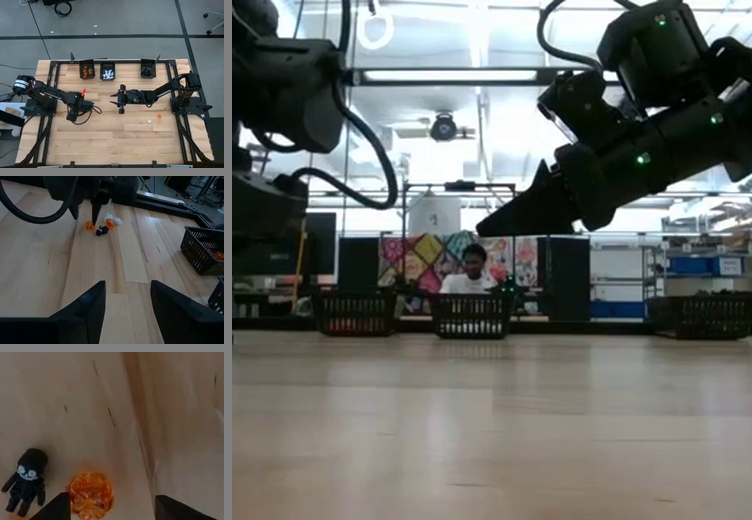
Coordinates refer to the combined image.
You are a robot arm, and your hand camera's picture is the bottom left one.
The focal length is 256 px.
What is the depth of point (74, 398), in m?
0.100
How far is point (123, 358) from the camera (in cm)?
9.2
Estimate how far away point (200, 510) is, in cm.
12.1
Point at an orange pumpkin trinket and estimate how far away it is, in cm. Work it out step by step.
Pixel: (89, 494)
Edges: (87, 472), (93, 518)
Apparent span = √((93 - 87)² + (518 - 472)²) = 46 px
True span ≈ 2.1 cm
Depth = focal length · true span / apparent span = 256 · 2.1 / 46 = 11.7 cm
